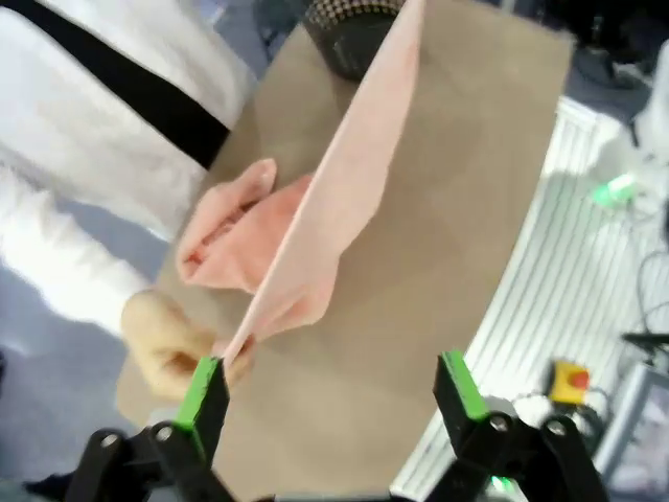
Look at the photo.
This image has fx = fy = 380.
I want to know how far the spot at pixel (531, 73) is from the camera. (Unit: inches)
In this image, the depth of the spot at pixel (531, 73) is roughly 25.5 in.
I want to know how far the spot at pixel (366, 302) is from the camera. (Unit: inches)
In this image, the depth of the spot at pixel (366, 302) is roughly 25.3 in.
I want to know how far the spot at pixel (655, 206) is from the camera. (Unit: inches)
In this image, the depth of the spot at pixel (655, 206) is roughly 25.5 in.
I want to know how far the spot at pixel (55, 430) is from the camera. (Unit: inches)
In this image, the depth of the spot at pixel (55, 430) is roughly 67.6 in.
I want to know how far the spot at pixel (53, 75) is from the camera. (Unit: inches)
In this image, the depth of the spot at pixel (53, 75) is roughly 14.6 in.
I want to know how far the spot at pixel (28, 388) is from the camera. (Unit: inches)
In this image, the depth of the spot at pixel (28, 388) is roughly 70.6 in.
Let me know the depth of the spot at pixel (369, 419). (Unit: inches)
From the viewpoint of this photo, the spot at pixel (369, 419) is 24.2 in away.
